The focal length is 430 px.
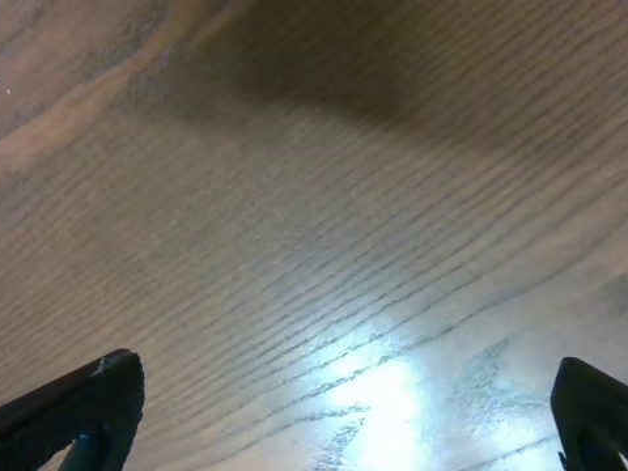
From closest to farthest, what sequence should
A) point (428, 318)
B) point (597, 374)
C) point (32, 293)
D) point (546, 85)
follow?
point (597, 374)
point (546, 85)
point (428, 318)
point (32, 293)

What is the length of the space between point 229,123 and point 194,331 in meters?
0.10

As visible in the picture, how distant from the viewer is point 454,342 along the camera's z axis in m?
0.19

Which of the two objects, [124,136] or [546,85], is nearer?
[546,85]

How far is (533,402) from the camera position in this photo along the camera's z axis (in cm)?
19.0

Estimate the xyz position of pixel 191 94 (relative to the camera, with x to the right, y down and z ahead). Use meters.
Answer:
(-0.052, -0.060, 0.185)

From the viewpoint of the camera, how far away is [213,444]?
21.6 centimetres

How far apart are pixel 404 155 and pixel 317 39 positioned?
5.9cm

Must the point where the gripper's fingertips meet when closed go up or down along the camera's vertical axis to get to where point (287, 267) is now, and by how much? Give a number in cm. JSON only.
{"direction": "up", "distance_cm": 2.0}

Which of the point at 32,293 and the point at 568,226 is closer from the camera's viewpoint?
the point at 568,226

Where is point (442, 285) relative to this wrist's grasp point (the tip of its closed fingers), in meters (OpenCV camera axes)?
(0.051, -0.012, 0.091)

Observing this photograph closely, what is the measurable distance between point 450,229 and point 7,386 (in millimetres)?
234

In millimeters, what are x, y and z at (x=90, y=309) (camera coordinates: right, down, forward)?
(-107, 36, 211)

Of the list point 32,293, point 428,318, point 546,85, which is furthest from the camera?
point 32,293

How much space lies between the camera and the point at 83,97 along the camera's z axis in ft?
0.63

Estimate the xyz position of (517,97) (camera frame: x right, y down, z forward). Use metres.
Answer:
(0.083, -0.056, 0.166)

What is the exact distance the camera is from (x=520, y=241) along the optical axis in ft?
0.58

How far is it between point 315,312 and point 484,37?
0.14 meters

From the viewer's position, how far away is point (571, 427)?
0.08 metres

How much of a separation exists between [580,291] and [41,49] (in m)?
0.26

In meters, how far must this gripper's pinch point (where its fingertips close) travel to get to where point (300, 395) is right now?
0.12

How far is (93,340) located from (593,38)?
259 mm

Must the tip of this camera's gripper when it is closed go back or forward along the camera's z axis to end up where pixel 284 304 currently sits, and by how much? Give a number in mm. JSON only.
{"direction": "forward", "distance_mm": 102}

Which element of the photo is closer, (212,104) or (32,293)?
(212,104)

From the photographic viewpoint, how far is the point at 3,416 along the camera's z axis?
0.07 meters

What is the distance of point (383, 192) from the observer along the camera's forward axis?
18.1cm

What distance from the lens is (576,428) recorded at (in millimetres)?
82
